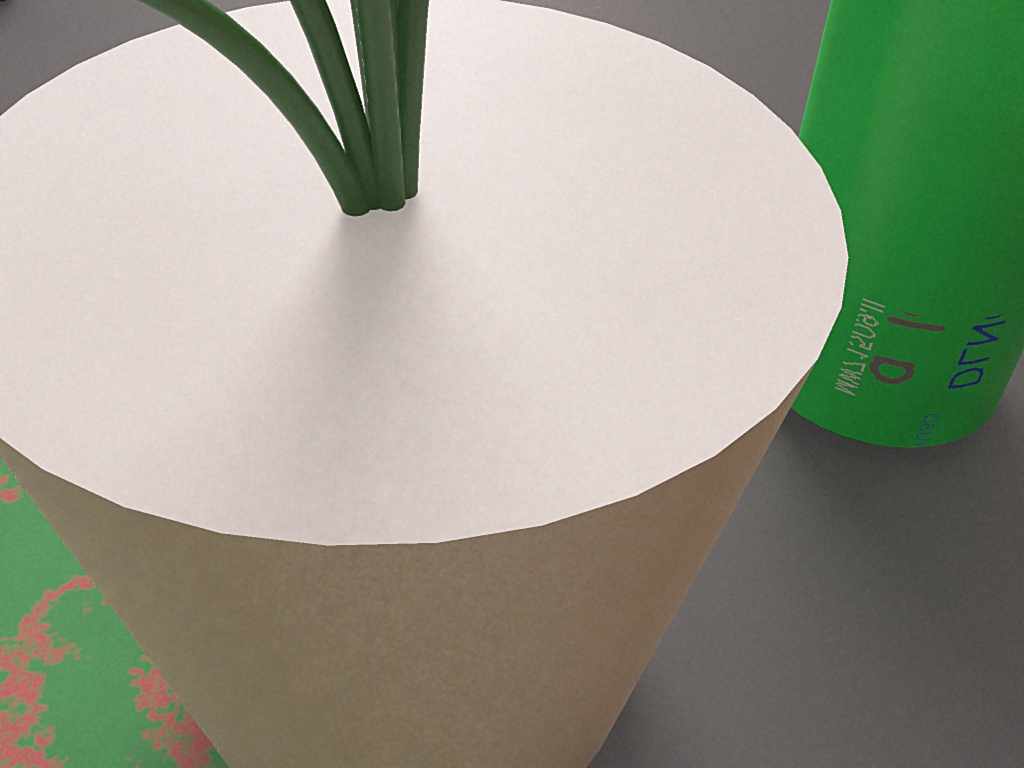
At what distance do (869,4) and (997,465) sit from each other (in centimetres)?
12.5

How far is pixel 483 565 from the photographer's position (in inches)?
4.81

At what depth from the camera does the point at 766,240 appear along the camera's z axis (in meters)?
0.156

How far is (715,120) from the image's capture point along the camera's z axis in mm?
178

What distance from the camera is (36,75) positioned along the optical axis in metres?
0.409

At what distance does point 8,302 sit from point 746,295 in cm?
9.3

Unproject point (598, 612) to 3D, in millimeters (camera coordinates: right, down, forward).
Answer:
(11, 29, 144)

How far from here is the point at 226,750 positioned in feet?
0.633

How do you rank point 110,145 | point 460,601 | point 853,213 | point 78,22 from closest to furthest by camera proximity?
1. point 460,601
2. point 110,145
3. point 853,213
4. point 78,22

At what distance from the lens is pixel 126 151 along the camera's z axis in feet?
0.546

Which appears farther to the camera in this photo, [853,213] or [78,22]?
[78,22]

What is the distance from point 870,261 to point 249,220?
14.8cm

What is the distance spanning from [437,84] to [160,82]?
44mm

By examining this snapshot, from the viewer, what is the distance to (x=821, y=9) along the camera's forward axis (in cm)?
46.8

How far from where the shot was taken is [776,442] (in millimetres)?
288

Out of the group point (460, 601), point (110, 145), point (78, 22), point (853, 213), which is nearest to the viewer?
point (460, 601)

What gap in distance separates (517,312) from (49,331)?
5.7 cm

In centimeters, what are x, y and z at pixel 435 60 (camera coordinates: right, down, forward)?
(-1.3, -5.4, 18.9)

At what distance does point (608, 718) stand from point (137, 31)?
347mm

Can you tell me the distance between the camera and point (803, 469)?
281 millimetres

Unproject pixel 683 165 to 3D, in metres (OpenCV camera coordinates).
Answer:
(0.026, -0.033, 0.169)

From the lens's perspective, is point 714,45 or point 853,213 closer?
point 853,213

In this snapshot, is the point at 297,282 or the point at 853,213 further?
the point at 853,213
